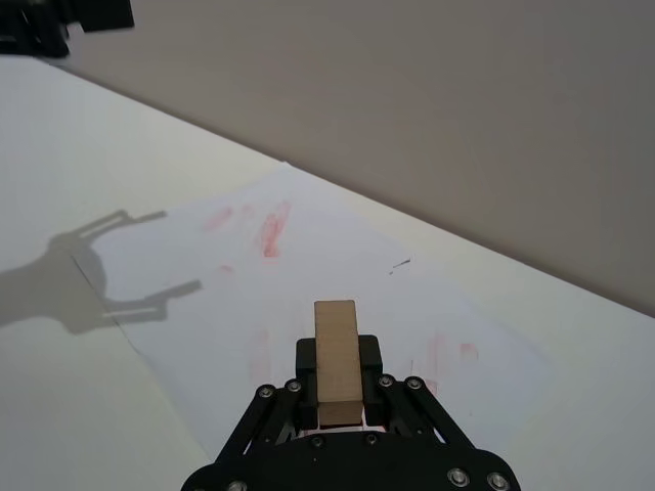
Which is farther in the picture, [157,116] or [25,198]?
[157,116]

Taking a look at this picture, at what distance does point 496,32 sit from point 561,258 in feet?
0.660

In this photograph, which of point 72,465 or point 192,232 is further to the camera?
point 192,232

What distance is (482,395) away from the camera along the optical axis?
0.264 metres

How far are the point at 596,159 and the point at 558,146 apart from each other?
0.093ft

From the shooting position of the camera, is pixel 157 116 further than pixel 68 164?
Yes

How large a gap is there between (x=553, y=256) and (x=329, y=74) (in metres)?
0.262

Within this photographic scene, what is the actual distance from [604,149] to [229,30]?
13.38 inches

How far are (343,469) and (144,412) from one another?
182 millimetres

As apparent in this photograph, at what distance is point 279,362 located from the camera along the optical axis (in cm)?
26.4

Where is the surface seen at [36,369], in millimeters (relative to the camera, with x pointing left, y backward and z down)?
(181, -246, 77)

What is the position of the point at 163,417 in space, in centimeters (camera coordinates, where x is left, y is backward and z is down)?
(9.8, -23.6, 10.2)

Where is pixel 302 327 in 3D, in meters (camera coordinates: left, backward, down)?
(0.019, -0.283, 0.058)

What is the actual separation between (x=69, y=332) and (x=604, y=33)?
405 mm

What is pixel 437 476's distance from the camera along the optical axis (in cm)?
9.8

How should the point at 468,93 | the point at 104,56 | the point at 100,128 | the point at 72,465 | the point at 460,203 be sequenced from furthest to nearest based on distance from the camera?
the point at 104,56, the point at 100,128, the point at 460,203, the point at 468,93, the point at 72,465

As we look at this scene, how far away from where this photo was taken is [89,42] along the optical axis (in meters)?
0.473

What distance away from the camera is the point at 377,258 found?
33.8 centimetres

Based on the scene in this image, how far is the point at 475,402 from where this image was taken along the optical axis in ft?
0.853

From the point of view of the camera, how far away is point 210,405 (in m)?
0.242

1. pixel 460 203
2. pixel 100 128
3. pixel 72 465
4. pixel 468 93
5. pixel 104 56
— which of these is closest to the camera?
pixel 72 465

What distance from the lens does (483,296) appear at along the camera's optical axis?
0.324 m

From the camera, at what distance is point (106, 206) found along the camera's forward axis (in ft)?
1.124
